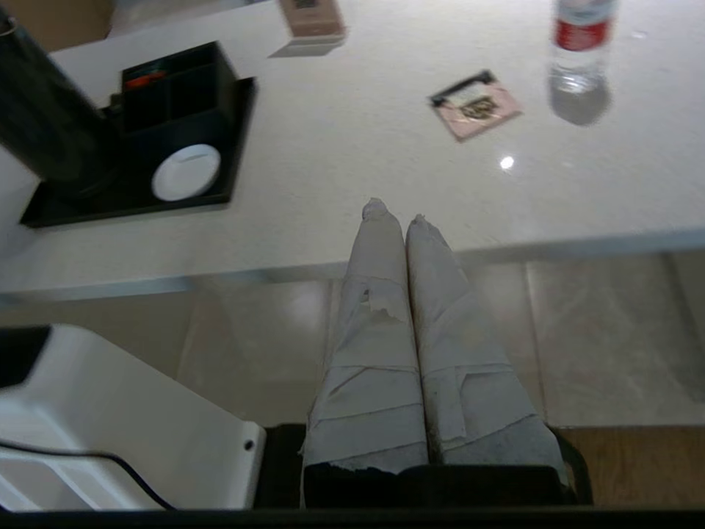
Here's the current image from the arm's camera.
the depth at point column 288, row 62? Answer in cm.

Roughly 77.8 cm.

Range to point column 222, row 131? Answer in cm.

Roughly 69.5 cm.

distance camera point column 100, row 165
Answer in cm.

Roughly 71.6 cm.

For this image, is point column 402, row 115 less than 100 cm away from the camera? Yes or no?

Yes.

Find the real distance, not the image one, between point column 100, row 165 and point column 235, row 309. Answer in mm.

Roughly 956 mm.

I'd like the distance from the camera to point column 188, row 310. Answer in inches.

Roughly 64.8 in.

